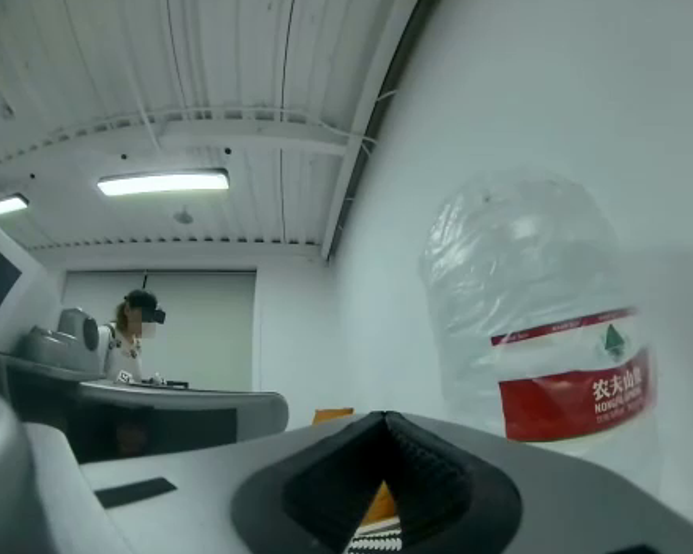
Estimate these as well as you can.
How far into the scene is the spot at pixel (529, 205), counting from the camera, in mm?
The range from the camera to the spot at pixel (529, 205) is 195 mm.
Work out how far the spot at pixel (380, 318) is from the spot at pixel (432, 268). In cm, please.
The real-world distance between the spot at pixel (380, 318) and the spot at pixel (432, 268) is approximately 118.6 cm.
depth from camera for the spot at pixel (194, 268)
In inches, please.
Seen from the camera, the spot at pixel (194, 268) lies at a depth of 127.8 in.
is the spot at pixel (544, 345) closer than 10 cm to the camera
no
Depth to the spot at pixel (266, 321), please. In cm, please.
From the lens, the spot at pixel (266, 321) is about 302.2 cm away.
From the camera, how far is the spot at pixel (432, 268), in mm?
The spot at pixel (432, 268) lies at roughly 298 mm from the camera.
